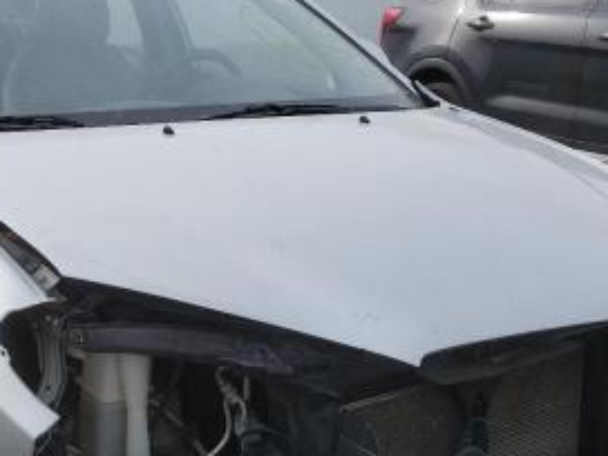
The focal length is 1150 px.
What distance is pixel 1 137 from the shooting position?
8.81ft

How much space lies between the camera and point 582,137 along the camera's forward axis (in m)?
6.81

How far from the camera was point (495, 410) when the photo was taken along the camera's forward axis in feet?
7.99

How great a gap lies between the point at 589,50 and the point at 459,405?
478cm

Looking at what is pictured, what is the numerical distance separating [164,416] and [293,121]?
1.13 m

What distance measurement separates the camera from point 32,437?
1.92 meters

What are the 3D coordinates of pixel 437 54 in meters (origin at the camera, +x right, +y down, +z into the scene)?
(0.84, -1.11, 7.60)

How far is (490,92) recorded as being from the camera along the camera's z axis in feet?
23.9

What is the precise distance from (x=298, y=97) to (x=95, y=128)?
75 centimetres

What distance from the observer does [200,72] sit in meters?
3.35

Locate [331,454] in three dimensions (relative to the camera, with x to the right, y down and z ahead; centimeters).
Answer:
(5, 44, 221)

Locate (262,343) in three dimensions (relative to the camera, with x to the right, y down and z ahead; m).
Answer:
(-0.08, 0.22, 2.16)

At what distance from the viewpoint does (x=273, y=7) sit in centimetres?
386

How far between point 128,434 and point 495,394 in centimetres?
79

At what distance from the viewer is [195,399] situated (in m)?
2.28

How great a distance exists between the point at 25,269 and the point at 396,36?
6141 millimetres

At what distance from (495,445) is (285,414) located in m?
0.49

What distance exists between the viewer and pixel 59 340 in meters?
2.07
